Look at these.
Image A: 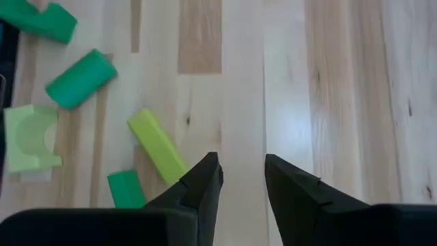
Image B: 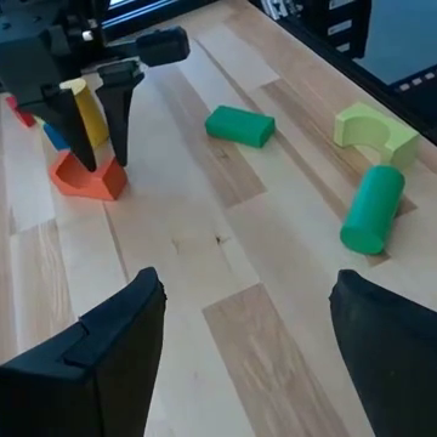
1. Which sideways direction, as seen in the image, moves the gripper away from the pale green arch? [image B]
left
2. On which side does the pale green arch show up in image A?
left
